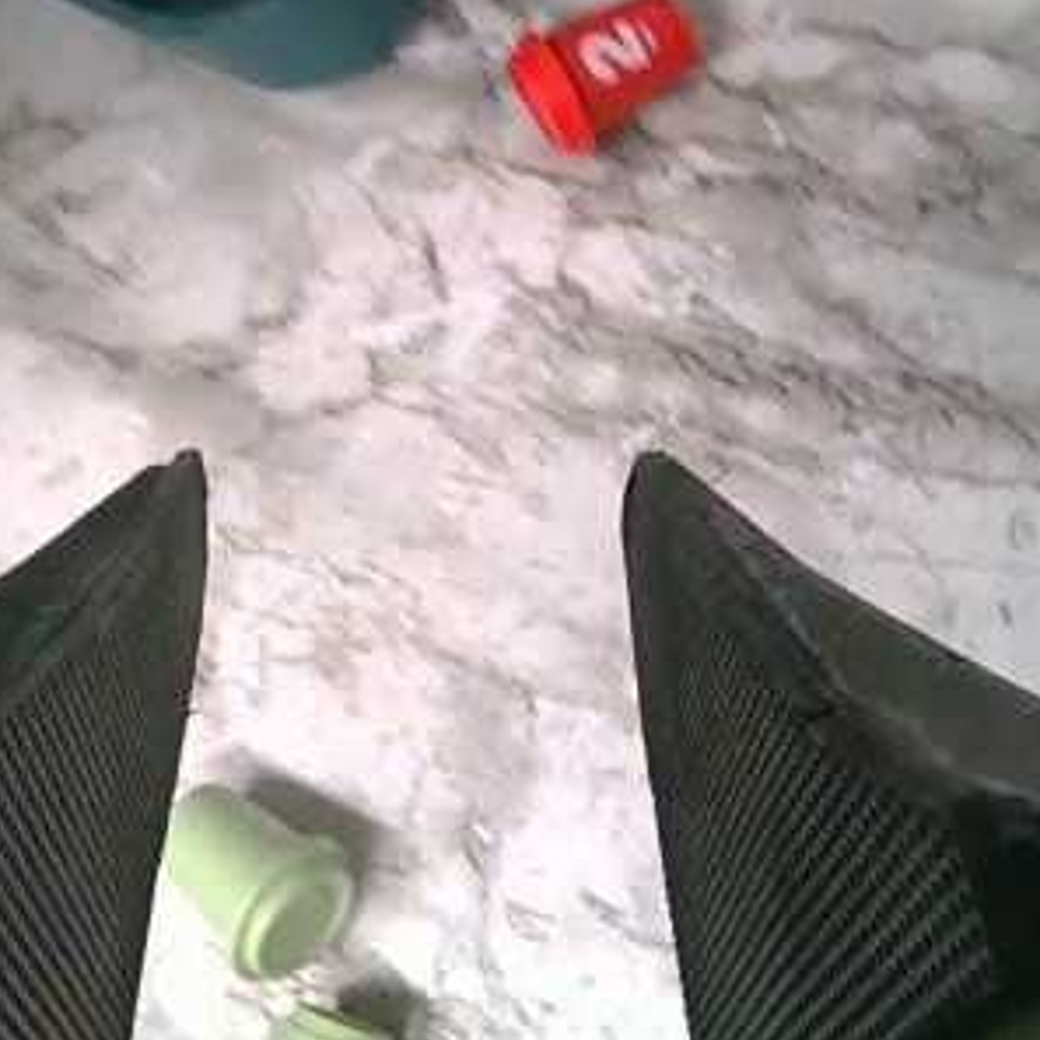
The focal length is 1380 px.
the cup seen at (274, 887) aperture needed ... 30 millimetres
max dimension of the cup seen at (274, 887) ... 47 millimetres
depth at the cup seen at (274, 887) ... 312 millimetres
